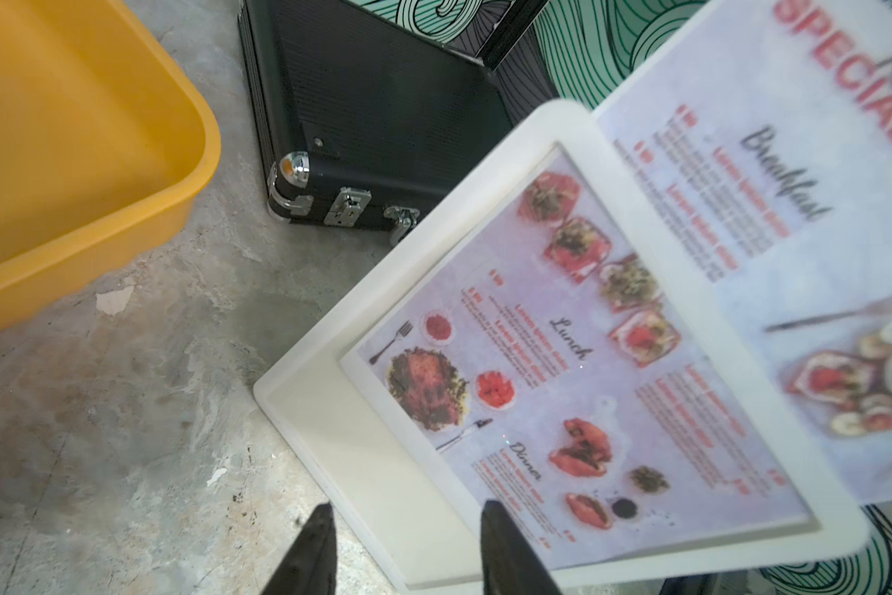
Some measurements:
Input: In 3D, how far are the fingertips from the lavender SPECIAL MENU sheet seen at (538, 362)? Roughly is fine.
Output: 3 in.
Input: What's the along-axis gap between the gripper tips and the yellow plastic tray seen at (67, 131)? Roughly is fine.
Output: 7 in.
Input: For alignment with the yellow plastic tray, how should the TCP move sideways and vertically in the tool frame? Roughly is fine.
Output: 9 in left, 3 in up.
